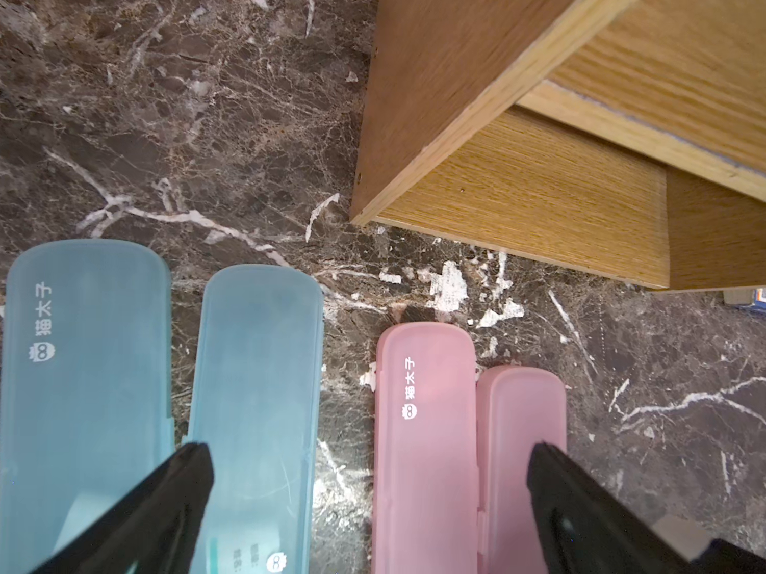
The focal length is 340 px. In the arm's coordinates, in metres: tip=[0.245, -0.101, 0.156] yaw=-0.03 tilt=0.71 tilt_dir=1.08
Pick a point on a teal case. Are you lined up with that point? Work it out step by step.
Teal case: pixel (258, 356)
Going straight down, the gripper lands at: (295, 385)
Error right in the image ~ -0.023 m
Error up in the image ~ 0.017 m
Image right, in the arm's axes = (cos(yaw), sin(yaw)) = (cos(-0.03), sin(-0.03)) = (1.000, -0.030)
Image up, in the arm's axes = (-sin(yaw), cos(yaw)) = (0.030, 1.000)
Move = error right * image right + error up * image up = -0.023 * (1.000, -0.030) + 0.017 * (0.030, 1.000) = (-0.022, 0.018) m
Target = tip + move = (0.245, -0.101) + (-0.022, 0.018) = (0.223, -0.083) m
Length of the move = sqrt((-0.022)**2 + 0.018**2) = 0.028 m
Lined up (within 0.02 m)? 0.028 >= 0.02, so no
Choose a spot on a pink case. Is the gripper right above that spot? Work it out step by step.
Pink case: pixel (425, 492)
Going straight down, the gripper lands at: (295, 385)
Error right in the image ~ 0.088 m
Error up in the image ~ -0.070 m
Image right, in the arm's axes = (cos(yaw), sin(yaw)) = (cos(-0.03), sin(-0.03)) = (1.000, -0.030)
Image up, in the arm's axes = (-sin(yaw), cos(yaw)) = (0.030, 1.000)
Move = error right * image right + error up * image up = 0.088 * (1.000, -0.030) + (-0.070) * (0.030, 1.000) = (0.086, -0.073) m
Target = tip + move = (0.245, -0.101) + (0.086, -0.073) = (0.331, -0.174) m
Length of the move = sqrt(0.086**2 + (-0.073)**2) = 0.113 m
Lined up (within 0.02 m)? 0.113 >= 0.02, so no
